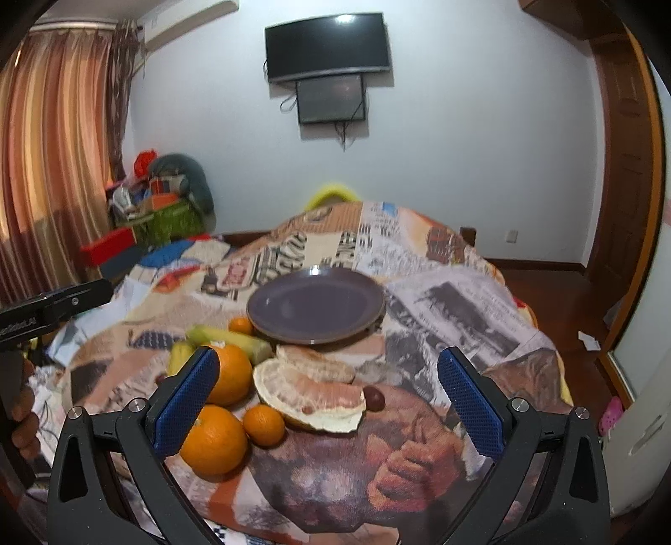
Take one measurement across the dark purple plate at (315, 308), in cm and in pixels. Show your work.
True size ~ 18.9 cm
Edges: (247, 314), (384, 298)
Size in the image = sqrt((384 - 247)**2 + (314 - 298)**2) = 138 px
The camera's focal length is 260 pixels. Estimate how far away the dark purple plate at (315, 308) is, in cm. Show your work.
Depth = focal length * true size / size in the image = 260 * 18.9 / 138 = 35.6 cm
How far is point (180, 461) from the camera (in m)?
0.161
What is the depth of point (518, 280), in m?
1.446
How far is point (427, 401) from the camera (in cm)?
21.4
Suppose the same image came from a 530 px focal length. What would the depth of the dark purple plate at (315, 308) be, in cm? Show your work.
Depth = focal length * true size / size in the image = 530 * 18.9 / 138 = 72.6 cm
